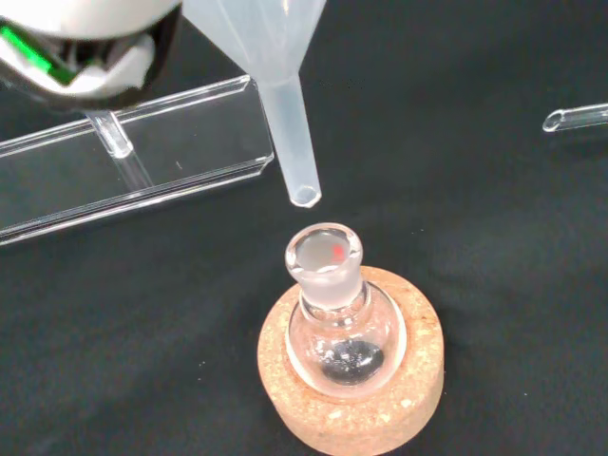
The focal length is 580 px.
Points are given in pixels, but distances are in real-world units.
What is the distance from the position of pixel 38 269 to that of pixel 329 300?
8.62 inches

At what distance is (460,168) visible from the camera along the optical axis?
334 millimetres

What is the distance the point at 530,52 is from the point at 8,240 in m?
0.36

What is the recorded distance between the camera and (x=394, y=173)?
34.2 cm

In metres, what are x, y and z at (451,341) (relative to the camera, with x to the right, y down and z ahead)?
(0.067, 0.052, 0.267)

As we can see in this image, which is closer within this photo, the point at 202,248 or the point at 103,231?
the point at 202,248

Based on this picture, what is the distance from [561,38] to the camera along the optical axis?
0.39 m

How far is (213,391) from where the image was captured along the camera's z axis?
0.896ft

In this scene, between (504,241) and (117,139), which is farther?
(117,139)

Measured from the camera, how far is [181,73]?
0.45 m

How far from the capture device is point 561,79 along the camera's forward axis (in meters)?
0.37

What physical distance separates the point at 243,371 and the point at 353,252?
0.11 metres

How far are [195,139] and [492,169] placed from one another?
0.19 metres

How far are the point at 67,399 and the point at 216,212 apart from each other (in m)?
0.13

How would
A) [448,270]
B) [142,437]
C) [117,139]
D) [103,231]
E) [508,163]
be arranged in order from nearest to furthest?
1. [142,437]
2. [448,270]
3. [508,163]
4. [103,231]
5. [117,139]

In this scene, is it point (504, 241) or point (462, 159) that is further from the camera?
point (462, 159)

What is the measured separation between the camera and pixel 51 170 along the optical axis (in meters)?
0.40

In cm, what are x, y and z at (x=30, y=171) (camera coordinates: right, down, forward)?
(-18.9, -4.0, 40.2)

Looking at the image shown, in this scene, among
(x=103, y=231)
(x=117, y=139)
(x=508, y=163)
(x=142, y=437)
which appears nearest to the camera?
(x=142, y=437)

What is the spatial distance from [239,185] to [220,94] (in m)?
0.10

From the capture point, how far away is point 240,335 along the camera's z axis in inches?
11.41

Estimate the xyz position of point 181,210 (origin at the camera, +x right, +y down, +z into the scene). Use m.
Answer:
(-0.076, -0.012, 0.355)

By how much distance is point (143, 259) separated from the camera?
33.5 cm
